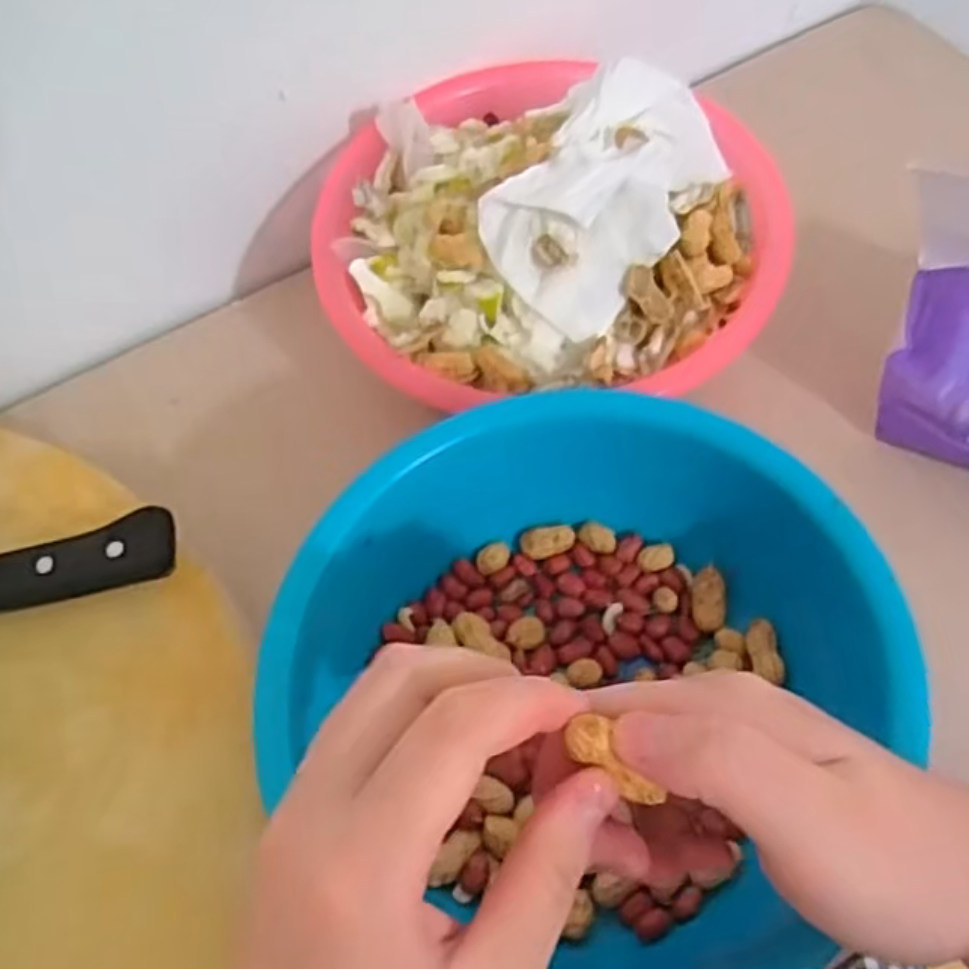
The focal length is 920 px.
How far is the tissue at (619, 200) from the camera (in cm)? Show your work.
Endpoints: (688, 88), (517, 297)
Physical span ~ 12.4 cm
Apparent span = sqrt((688 - 517)**2 + (297 - 88)**2) = 270 px
Depth = focal length * physical span / apparent span = 920 * 12.4 / 270 = 42.3 cm
